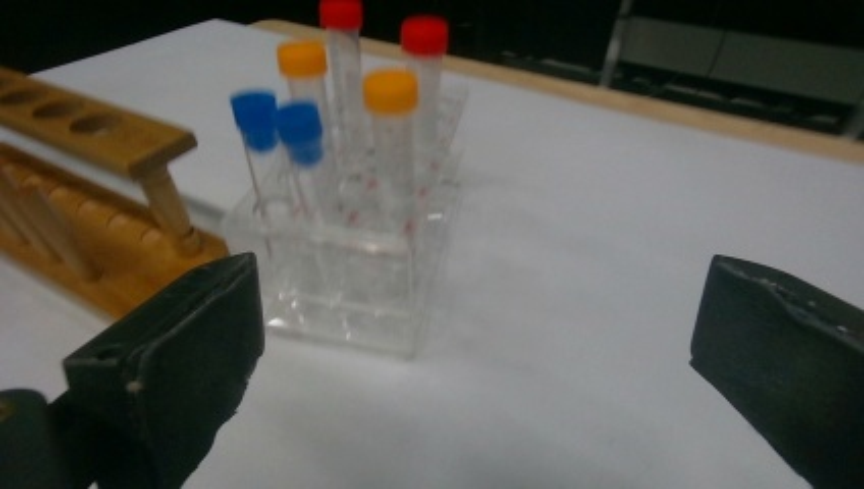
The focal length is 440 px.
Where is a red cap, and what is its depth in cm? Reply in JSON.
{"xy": [424, 27], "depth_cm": 19.4}
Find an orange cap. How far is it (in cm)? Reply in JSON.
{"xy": [300, 56], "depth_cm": 18.5}
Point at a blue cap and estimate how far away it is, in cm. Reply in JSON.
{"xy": [253, 104], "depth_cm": 15.7}
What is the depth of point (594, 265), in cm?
26.5
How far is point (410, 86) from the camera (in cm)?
16.2
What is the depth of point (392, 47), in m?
0.598
